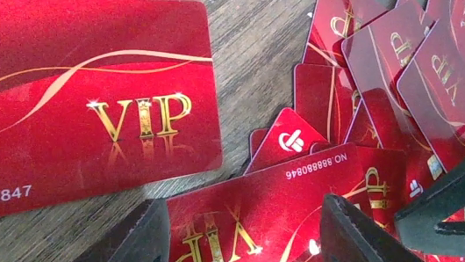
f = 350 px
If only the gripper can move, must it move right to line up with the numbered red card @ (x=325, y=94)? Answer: yep
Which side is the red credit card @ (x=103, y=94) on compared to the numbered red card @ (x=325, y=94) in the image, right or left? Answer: left
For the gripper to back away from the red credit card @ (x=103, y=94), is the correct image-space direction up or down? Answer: down
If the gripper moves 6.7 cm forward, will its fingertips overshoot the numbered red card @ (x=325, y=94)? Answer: yep
